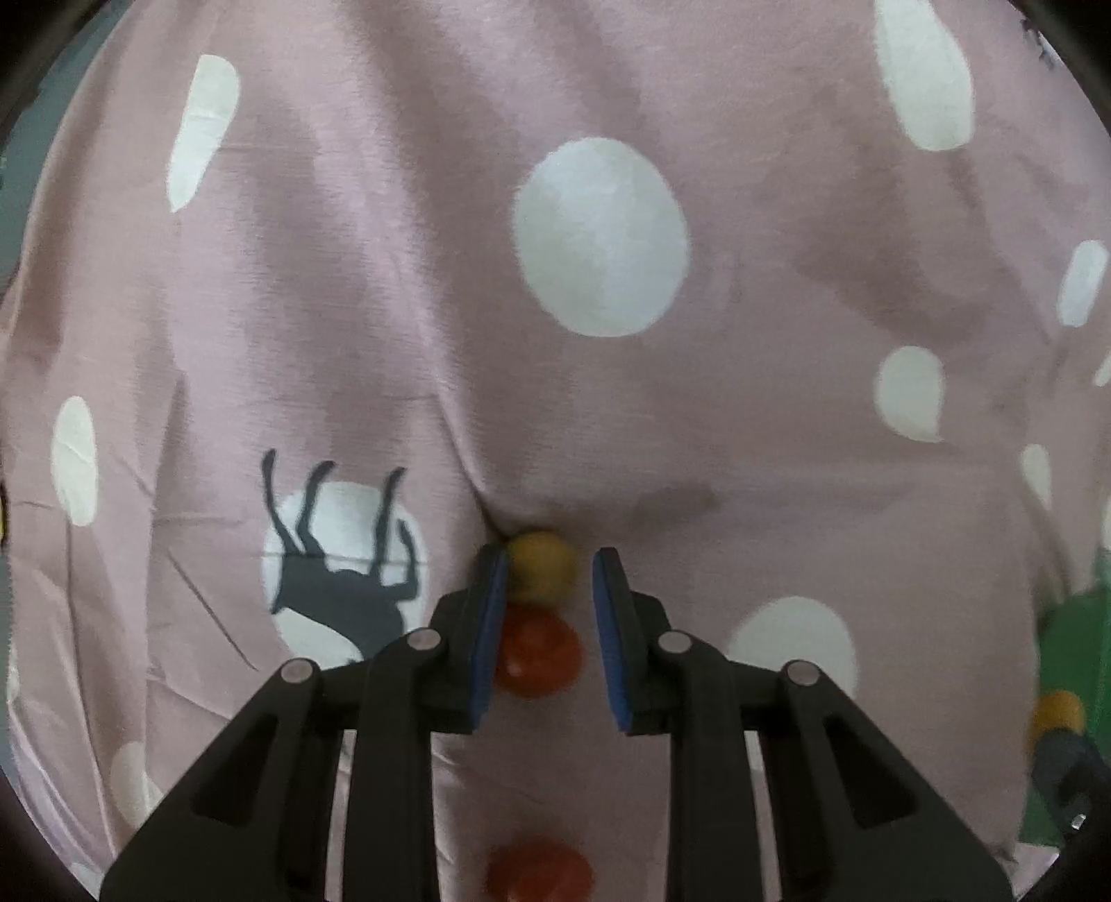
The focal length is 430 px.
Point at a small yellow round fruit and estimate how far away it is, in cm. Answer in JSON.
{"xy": [541, 568], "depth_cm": 11.9}
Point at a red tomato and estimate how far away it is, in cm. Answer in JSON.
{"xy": [537, 658], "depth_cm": 11.2}
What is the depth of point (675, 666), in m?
0.072
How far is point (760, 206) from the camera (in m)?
0.132
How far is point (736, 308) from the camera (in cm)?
15.3
